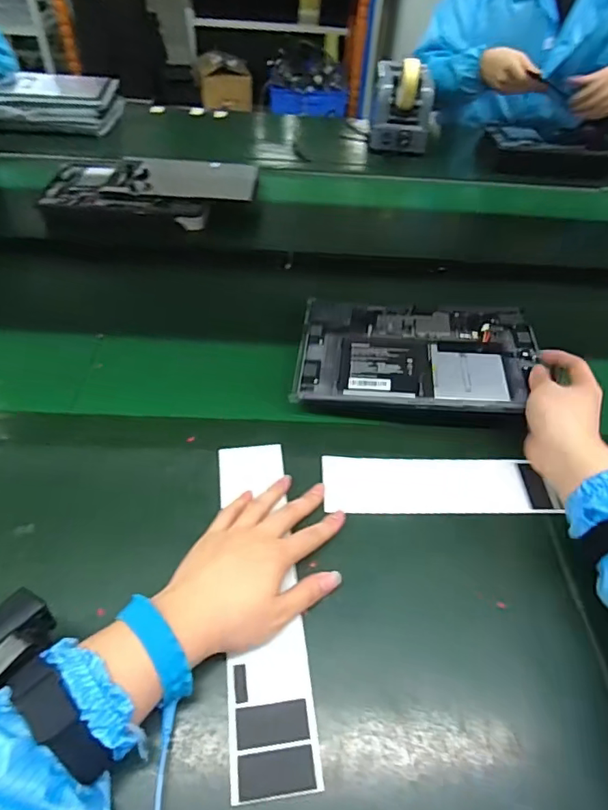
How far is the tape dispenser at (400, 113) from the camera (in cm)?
103.8
